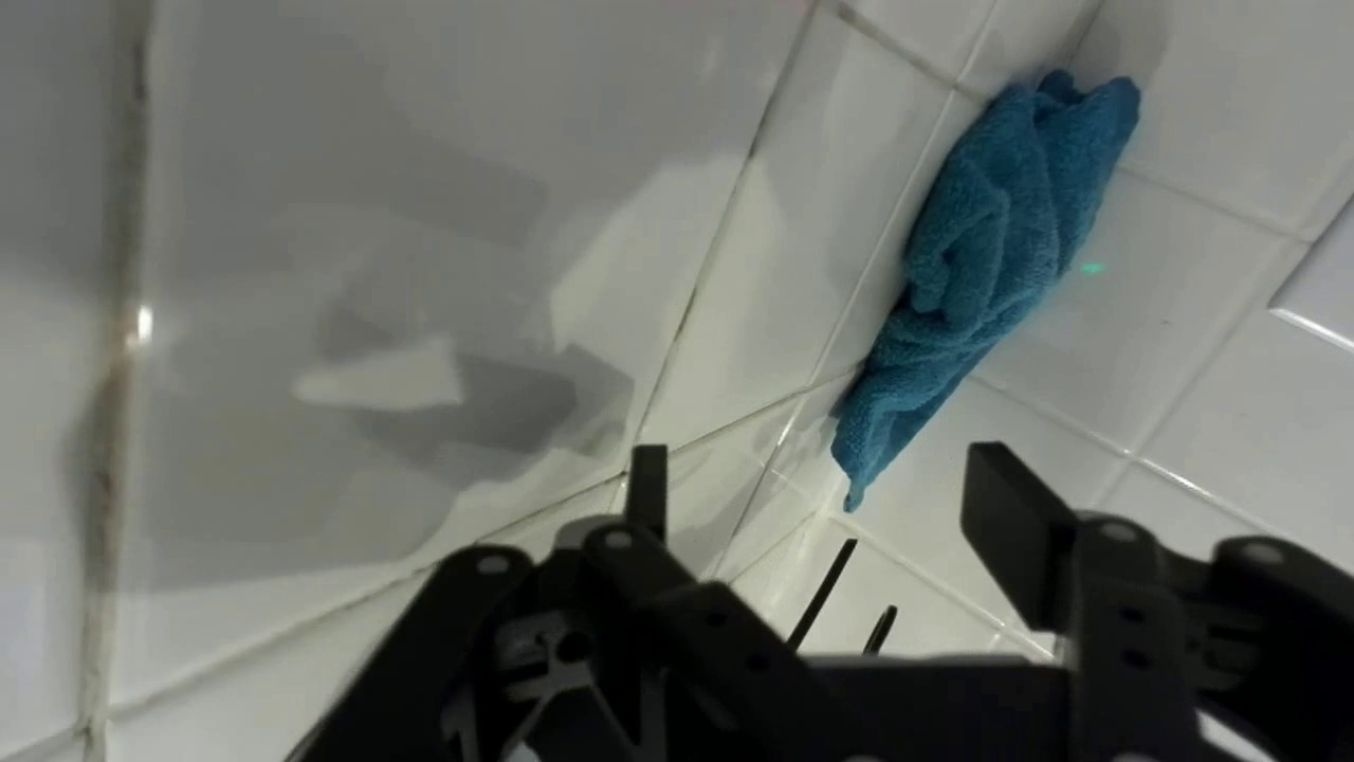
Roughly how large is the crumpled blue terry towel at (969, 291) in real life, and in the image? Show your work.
Actual size ≈ 18.8 cm
Opposite edges: (874, 481), (1074, 82)
Size in the image = √((1074 − 874)² + (481 − 82)²) = 446 px
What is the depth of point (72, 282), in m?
0.067
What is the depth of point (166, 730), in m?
0.107
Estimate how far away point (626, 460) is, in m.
0.185
